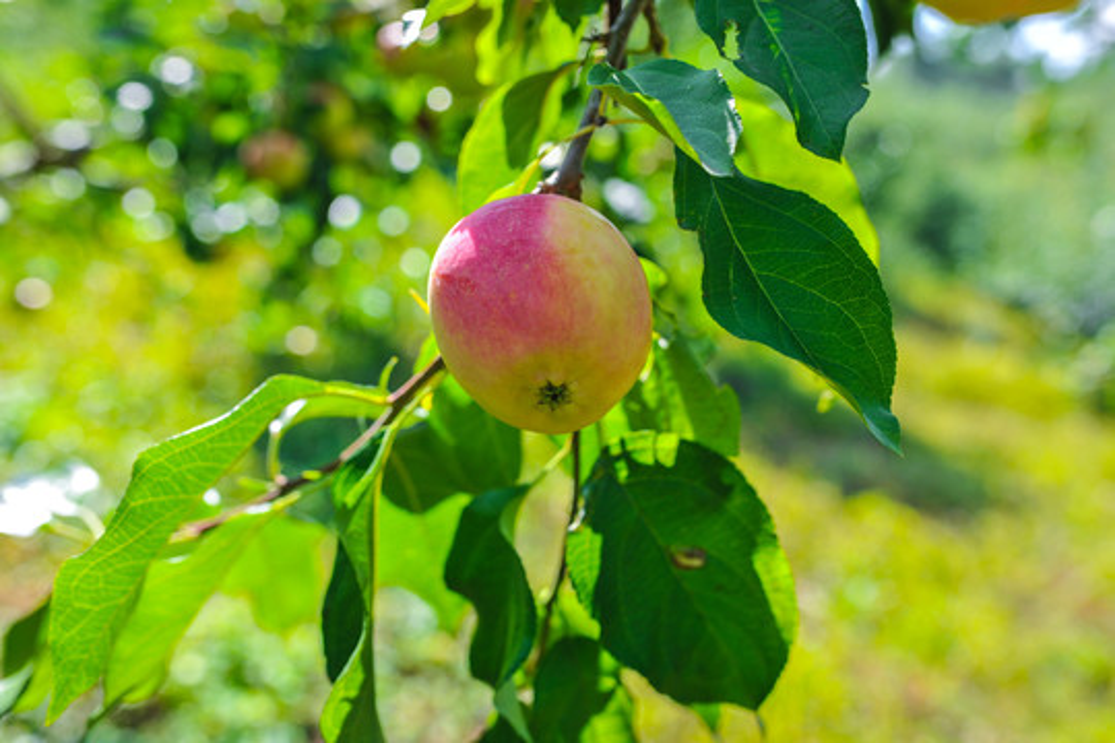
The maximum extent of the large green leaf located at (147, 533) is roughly 0.101 m.
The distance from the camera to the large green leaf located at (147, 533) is 0.322 m.
